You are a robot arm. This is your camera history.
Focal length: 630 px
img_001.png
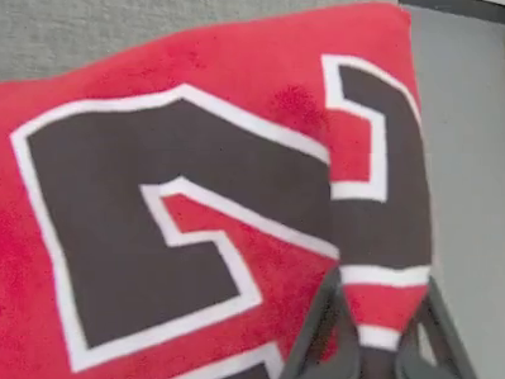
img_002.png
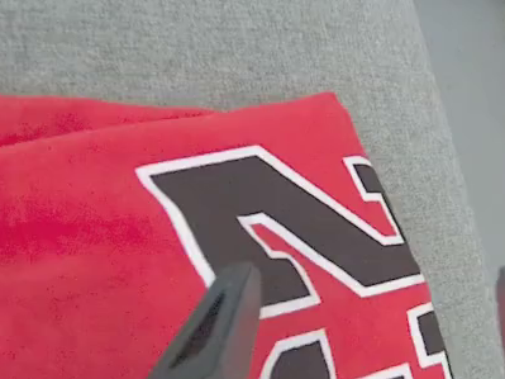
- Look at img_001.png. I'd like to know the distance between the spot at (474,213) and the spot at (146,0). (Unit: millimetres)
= 541
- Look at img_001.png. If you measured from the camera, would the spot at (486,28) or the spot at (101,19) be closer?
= spot at (101,19)
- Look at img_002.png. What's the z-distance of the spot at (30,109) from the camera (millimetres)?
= 154
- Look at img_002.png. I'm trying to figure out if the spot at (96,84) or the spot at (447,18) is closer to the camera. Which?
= spot at (96,84)
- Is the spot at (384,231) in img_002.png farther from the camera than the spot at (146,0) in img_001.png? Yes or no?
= no
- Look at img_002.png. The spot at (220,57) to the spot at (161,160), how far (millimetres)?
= 55
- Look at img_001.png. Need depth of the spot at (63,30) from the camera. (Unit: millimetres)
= 202
